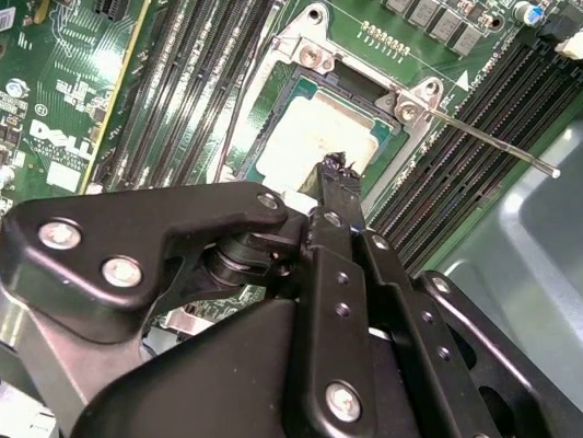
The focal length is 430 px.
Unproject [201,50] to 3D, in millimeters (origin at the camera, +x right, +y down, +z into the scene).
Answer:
(-35, -65, 167)

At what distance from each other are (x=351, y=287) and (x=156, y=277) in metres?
0.04

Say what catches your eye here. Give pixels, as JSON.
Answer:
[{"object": "thin locking lever", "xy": [509, 149]}]

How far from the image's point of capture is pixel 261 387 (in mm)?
67

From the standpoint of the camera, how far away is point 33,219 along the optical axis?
0.229 feet

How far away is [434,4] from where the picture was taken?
6.07 inches

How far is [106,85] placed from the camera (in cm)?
17.7

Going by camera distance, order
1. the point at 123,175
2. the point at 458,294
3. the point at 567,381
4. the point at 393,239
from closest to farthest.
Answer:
1. the point at 458,294
2. the point at 567,381
3. the point at 123,175
4. the point at 393,239

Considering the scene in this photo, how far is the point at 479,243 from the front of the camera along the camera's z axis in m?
0.21

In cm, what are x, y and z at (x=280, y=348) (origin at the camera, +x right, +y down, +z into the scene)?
(-0.2, 2.3, 7.6)

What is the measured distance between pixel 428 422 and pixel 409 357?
1.4cm

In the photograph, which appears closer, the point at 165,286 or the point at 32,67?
the point at 165,286

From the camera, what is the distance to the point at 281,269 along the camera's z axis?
11.6 cm

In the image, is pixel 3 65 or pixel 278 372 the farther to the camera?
pixel 3 65

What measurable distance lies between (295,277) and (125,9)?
12.3 centimetres

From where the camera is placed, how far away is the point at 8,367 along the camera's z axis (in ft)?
0.25

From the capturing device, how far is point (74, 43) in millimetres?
168

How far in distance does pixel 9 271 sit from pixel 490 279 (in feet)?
0.61
